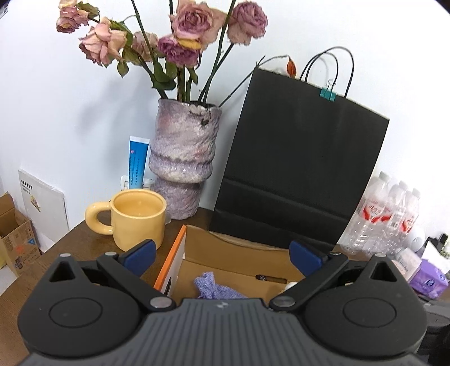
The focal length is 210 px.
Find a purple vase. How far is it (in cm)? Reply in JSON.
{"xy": [183, 144], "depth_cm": 35.8}
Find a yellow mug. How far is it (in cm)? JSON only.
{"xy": [149, 218], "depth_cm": 29.8}
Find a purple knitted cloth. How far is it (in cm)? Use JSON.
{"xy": [208, 288], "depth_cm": 24.3}
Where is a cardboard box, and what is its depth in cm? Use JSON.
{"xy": [236, 261], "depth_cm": 32.4}
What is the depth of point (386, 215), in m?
0.416
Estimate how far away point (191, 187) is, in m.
0.425
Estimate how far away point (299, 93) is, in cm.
29.7
